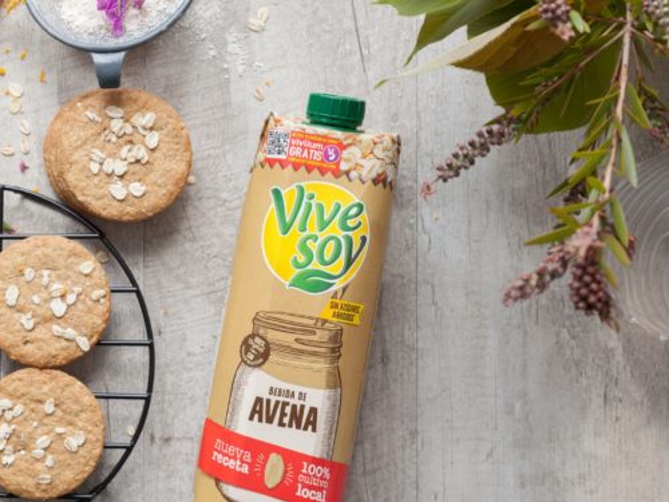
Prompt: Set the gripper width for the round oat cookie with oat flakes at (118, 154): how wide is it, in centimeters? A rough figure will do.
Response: 7 cm.

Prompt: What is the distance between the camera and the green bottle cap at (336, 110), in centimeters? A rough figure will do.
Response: 67 cm.

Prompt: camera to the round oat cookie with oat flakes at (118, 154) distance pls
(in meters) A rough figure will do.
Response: 0.72 m.

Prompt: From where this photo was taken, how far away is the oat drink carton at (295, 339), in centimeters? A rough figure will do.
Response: 68 cm.

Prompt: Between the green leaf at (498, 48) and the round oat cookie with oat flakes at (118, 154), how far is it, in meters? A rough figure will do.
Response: 0.22 m.

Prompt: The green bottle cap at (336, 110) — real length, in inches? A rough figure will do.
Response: 1 in.

